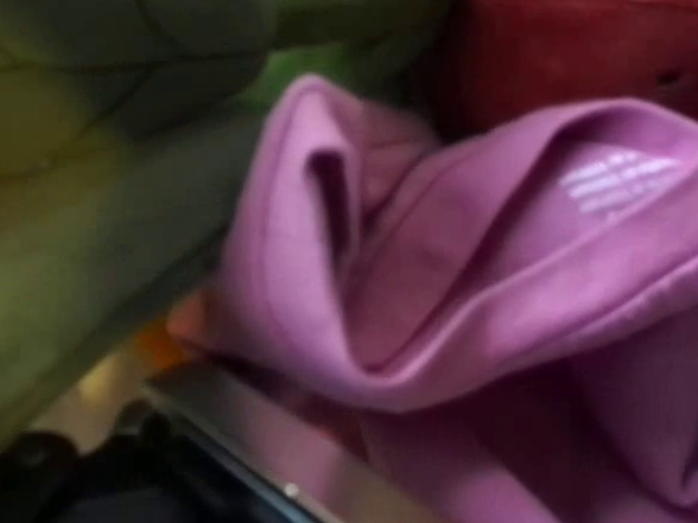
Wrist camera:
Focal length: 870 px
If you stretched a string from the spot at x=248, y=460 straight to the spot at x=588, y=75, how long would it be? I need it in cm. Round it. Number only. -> 9
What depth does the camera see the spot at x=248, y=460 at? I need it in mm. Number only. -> 97
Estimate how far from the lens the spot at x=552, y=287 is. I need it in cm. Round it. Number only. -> 12
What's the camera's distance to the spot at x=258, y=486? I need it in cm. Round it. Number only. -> 9
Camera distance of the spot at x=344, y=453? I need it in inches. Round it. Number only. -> 4
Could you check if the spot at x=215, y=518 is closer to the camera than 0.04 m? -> No.
